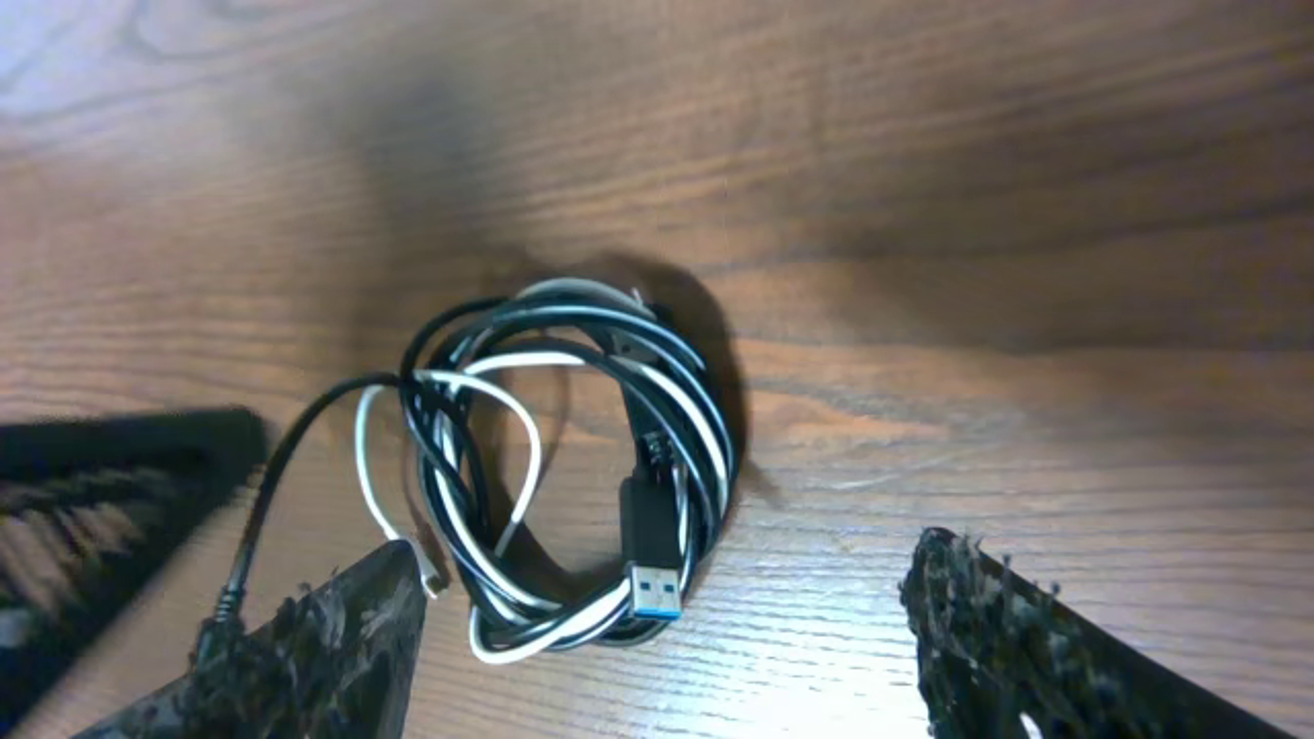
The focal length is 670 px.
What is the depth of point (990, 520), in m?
0.167
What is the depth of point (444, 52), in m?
0.273
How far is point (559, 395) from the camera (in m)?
0.232
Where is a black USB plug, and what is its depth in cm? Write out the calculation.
Location: (649, 522)
Endpoints: (622, 549), (678, 546)
Size in pixels = sqrt((678 - 622)^2 + (549 - 546)^2) = 56 px
True size ≈ 1.4 cm
Depth = focal length * true size / size in pixels = 670 * 1.4 / 56 = 16.7 cm
